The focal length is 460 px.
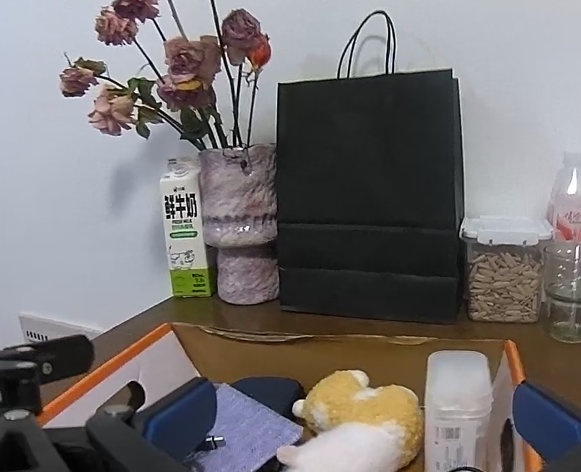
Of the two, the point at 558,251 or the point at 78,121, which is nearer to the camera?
the point at 558,251

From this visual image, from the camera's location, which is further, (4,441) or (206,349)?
(206,349)

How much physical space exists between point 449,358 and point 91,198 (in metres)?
0.933

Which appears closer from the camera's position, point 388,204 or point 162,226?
point 388,204

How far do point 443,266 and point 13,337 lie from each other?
4.597ft

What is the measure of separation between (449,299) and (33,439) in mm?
568

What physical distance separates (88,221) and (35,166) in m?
0.264

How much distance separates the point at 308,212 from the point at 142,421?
56.7 centimetres

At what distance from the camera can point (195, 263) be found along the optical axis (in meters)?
0.782

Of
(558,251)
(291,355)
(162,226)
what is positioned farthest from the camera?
(162,226)

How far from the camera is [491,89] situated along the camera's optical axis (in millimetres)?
610

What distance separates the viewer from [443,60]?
24.92 inches

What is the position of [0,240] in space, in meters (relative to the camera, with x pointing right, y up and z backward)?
(-0.921, 0.007, -1.252)

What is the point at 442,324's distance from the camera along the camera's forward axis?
584mm

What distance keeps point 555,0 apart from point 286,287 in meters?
0.594

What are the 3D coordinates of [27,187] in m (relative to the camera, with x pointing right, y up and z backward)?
(-0.733, 0.144, -1.132)

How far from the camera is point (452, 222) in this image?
560 millimetres

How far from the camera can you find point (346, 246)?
0.635 metres

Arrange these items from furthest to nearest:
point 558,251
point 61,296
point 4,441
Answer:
point 61,296, point 558,251, point 4,441

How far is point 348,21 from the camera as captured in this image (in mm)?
684

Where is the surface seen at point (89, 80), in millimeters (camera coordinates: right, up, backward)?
(-345, 262, -701)

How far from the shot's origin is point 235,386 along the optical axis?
1.369 ft

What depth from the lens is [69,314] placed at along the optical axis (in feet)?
3.762
